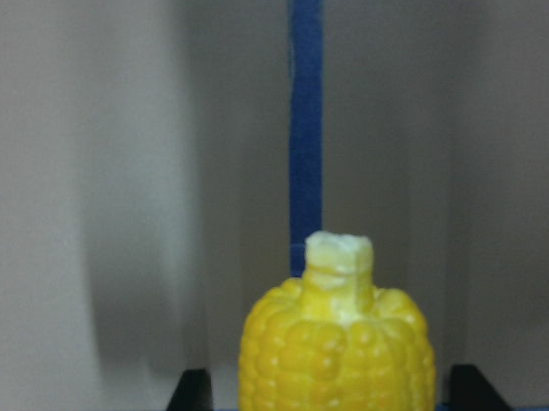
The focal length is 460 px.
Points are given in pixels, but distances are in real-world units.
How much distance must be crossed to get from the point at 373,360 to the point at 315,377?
1.4 cm

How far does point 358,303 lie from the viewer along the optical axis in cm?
11.3

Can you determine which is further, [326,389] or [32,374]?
[32,374]

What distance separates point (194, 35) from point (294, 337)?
88mm

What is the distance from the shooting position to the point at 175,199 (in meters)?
0.141

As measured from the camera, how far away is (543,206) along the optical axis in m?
0.142

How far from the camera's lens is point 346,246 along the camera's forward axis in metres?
0.112

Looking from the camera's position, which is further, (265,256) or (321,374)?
(265,256)

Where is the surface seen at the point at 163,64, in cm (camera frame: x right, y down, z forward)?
(-3.2, -4.1, 13.5)

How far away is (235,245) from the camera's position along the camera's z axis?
0.143m

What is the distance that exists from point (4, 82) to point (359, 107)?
4.05 inches

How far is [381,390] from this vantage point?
10.9 cm

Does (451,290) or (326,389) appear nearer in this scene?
(326,389)

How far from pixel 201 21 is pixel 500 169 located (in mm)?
100

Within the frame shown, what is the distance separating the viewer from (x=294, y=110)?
13.7cm

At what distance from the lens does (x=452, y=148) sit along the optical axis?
139mm

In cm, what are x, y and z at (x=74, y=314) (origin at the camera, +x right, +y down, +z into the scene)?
(-6.3, 3.4, 14.6)

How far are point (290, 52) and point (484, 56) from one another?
5.7 cm

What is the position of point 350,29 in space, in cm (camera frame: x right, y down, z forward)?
(2.2, -5.1, 13.4)

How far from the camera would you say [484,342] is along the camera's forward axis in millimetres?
148

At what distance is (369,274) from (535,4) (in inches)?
3.68
